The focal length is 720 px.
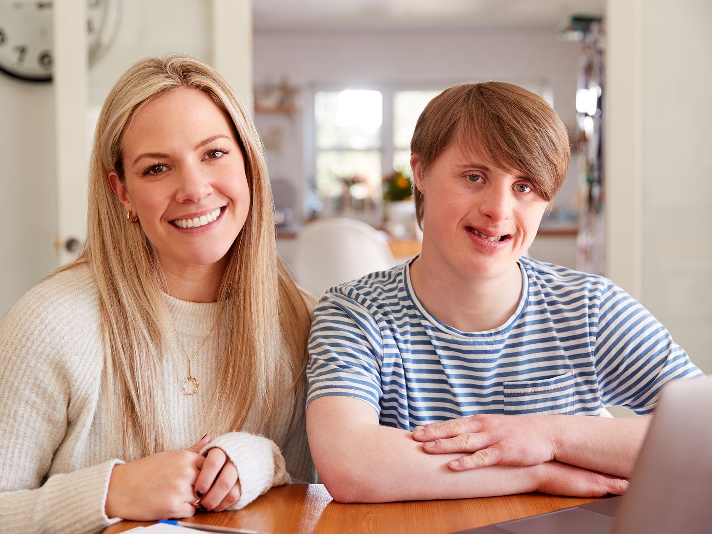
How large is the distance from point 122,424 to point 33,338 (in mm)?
184

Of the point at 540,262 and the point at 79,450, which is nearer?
the point at 79,450

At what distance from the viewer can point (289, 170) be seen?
7.24m

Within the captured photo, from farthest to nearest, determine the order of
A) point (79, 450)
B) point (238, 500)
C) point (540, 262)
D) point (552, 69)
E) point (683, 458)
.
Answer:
1. point (552, 69)
2. point (540, 262)
3. point (79, 450)
4. point (238, 500)
5. point (683, 458)

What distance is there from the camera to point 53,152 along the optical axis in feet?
9.11

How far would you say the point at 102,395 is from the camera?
3.52 feet

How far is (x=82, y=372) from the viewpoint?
103cm

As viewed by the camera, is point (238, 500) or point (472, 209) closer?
point (238, 500)

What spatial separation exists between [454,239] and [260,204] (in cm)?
33

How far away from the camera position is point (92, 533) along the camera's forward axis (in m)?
0.89

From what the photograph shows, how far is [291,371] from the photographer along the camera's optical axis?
1.20 meters

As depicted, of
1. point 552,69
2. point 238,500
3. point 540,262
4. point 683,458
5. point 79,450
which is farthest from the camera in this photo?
point 552,69

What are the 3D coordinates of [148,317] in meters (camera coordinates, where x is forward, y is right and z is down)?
(1.13, -0.32, 0.08)

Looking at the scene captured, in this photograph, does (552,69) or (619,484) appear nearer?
(619,484)

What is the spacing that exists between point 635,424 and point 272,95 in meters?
6.59

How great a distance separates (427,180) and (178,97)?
1.35ft

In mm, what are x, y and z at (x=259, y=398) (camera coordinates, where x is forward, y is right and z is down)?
(1150, -154, 210)

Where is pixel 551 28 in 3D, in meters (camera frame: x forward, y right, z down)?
(7.07, 1.92, -2.35)

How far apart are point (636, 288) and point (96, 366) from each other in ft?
7.17

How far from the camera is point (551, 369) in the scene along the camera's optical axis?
1112 millimetres

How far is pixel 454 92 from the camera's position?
1120 millimetres

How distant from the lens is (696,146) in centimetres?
271

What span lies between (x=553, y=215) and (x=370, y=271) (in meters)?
4.58
